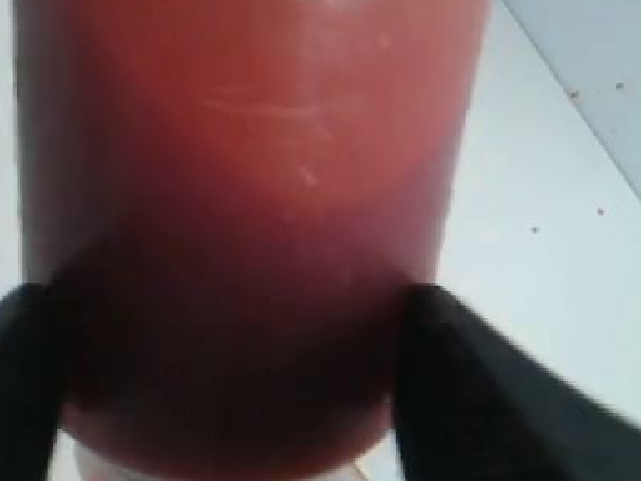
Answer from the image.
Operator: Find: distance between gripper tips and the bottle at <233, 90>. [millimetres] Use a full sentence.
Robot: Measured at the fingertips, my distance to the bottle at <233, 90> is 51 millimetres.
